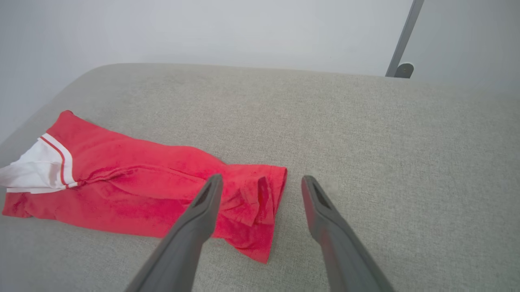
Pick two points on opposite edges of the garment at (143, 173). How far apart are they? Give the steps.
Real size ≈ 12.1 cm
Opposite edges: (132, 234), (149, 141)
Size in pixels = √((149 − 132)² + (234 − 141)²) = 95 px
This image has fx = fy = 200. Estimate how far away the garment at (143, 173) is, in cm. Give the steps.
Distance from the camera = focal length × real size / size in pixels = 200 × 12.1 / 95 = 25.5 cm
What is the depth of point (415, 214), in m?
0.210
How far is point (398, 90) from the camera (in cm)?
32.9
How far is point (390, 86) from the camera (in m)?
0.337
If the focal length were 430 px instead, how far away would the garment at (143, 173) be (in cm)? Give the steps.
Distance from the camera = focal length × real size / size in pixels = 430 × 12.1 / 95 = 54.8 cm
